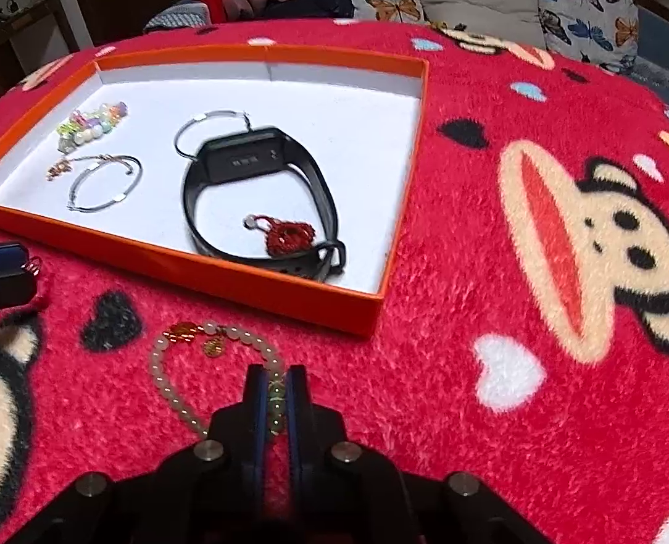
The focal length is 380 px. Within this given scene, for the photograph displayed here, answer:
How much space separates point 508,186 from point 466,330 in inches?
3.76

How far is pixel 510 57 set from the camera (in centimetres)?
30.4

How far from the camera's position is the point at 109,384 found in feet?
0.406

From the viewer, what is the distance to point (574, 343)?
134 millimetres

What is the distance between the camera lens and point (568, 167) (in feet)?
0.655

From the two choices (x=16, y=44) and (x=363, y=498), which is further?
(x=16, y=44)

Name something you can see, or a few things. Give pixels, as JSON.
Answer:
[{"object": "pale bead bracelet", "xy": [179, 372]}]

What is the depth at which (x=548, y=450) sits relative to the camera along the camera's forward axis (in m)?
0.110

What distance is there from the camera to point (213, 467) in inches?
2.70

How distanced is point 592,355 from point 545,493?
0.061 meters

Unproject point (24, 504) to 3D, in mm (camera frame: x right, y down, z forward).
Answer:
(-114, 90, 87)

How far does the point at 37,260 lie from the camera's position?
0.160 metres

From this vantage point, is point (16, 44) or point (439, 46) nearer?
point (439, 46)

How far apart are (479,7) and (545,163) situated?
5.020 feet

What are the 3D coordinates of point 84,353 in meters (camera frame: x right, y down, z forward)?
(-0.103, 0.034, 0.131)

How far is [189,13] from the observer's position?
99.9 centimetres

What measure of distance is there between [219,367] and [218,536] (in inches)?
2.45

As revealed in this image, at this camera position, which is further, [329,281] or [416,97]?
[416,97]
